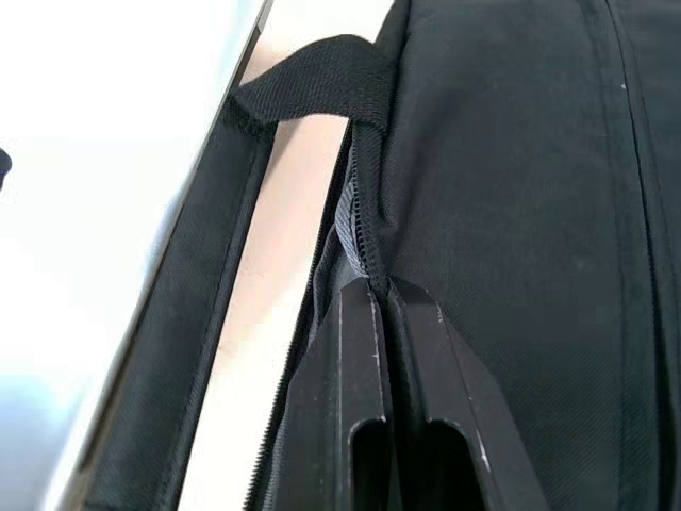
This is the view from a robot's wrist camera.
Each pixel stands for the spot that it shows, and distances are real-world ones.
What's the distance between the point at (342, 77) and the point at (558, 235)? Close to 7.5 centimetres.
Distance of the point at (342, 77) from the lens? Roughly 10.8 centimetres from the viewpoint.
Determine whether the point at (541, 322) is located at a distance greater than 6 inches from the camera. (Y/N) N
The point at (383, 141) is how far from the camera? I'd say 11.4 centimetres.
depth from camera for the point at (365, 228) 9.3 centimetres or so.
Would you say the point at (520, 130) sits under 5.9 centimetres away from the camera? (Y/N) N
